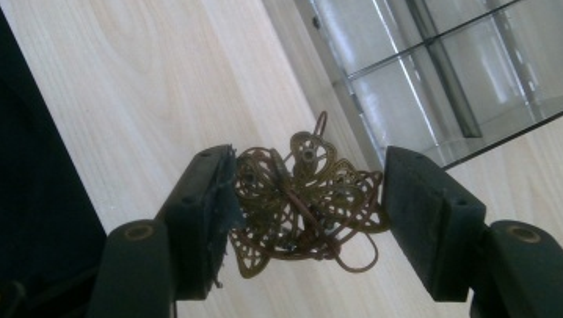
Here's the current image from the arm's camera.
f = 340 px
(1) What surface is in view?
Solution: It is a pale surface with a light wood grain.
(2) distance from camera to the box seen at column 446, row 46? Measure in cm. No need to be exact.
Solution: Roughly 21 centimeters.
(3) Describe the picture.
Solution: Two dark gripper fingers hold a bronze-coloured, filigree metal ornament above a light wood-grain surface, with a clear divided container at the upper right.
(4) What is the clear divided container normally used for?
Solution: Storing and sorting small items
